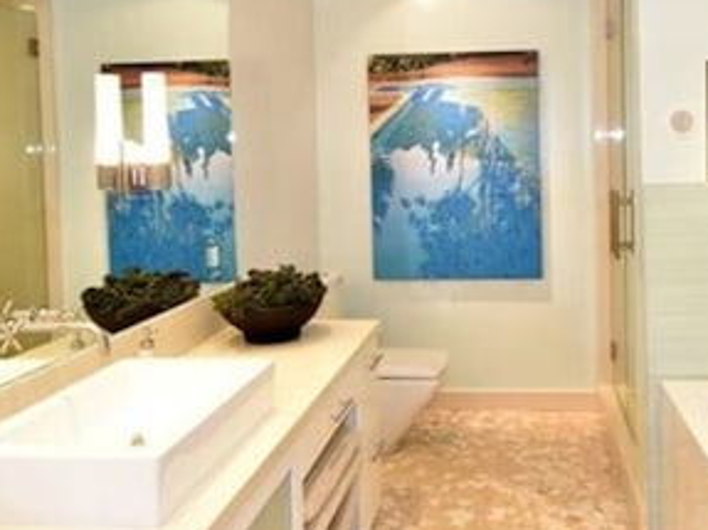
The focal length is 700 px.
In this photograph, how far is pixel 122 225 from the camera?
217 cm

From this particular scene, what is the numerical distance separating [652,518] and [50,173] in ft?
7.30

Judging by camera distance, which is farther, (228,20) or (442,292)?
(442,292)

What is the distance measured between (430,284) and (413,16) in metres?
1.46

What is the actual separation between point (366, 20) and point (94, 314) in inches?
90.6

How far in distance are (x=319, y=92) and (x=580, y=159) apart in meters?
1.47

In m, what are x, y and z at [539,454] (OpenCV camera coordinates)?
(0.89, 0.88, 3.30)

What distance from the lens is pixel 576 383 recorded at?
3749 mm

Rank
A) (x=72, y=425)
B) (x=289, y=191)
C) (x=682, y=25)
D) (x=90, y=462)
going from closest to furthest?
(x=90, y=462)
(x=72, y=425)
(x=682, y=25)
(x=289, y=191)

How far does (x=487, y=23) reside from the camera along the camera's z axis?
3533mm

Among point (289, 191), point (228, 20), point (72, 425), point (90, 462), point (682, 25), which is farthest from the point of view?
point (289, 191)

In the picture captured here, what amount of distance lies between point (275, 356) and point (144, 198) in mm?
636

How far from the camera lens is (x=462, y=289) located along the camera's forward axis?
380 cm

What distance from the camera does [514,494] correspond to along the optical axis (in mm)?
2969

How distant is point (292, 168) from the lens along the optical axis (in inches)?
137

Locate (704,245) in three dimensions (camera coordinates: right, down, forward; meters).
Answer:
(1.22, -0.07, 2.27)

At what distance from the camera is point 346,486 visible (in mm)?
2319

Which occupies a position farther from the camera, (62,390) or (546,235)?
(546,235)

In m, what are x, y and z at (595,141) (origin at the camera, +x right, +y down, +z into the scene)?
(1.28, -0.65, 3.49)

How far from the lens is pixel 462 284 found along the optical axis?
150 inches

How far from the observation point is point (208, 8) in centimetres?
251

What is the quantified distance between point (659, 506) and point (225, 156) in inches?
79.5

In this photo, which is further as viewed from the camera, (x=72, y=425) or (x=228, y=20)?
(x=228, y=20)
